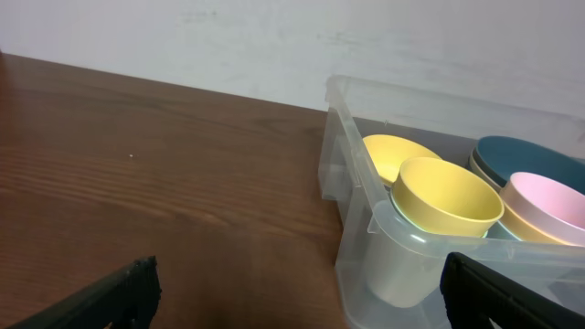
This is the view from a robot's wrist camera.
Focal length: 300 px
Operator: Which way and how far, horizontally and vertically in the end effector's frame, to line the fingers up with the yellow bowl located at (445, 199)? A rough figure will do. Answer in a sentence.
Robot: The in-plane displacement from the gripper axis to the yellow bowl located at (445, 199) amounts to 123 millimetres to the right and 58 millimetres down.
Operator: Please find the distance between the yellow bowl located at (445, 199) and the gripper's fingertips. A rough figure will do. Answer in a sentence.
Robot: From the fingertips, the distance to the yellow bowl located at (445, 199) comes to 190 millimetres.
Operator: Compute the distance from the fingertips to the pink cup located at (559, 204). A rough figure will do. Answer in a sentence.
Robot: The pink cup located at (559, 204) is located 294 millimetres from the end effector's fingertips.
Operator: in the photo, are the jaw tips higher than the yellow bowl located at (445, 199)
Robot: No.
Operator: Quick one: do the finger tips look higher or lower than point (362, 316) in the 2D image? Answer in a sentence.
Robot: In the 2D image, the finger tips appear higher than point (362, 316).
